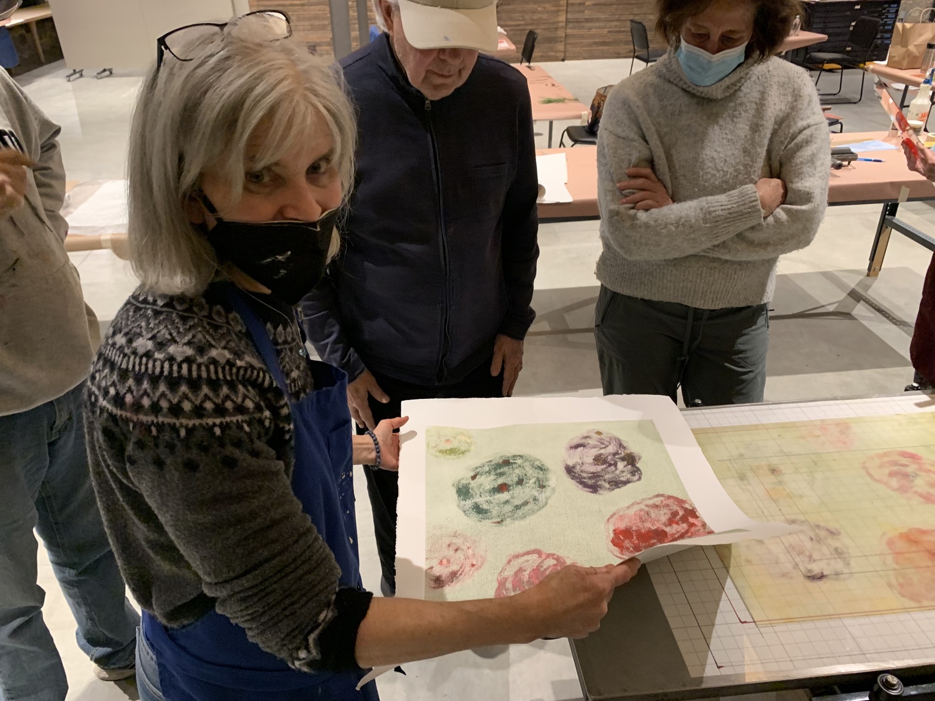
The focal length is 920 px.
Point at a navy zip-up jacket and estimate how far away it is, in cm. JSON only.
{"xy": [431, 225], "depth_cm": 165.2}
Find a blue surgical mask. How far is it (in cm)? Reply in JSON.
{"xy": [709, 63], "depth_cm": 167.1}
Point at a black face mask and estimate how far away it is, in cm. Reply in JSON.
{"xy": [276, 252], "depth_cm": 109.6}
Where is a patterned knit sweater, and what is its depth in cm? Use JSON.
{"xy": [211, 476], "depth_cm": 99.1}
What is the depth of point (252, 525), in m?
1.01
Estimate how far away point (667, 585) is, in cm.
124.7
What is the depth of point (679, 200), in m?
1.75
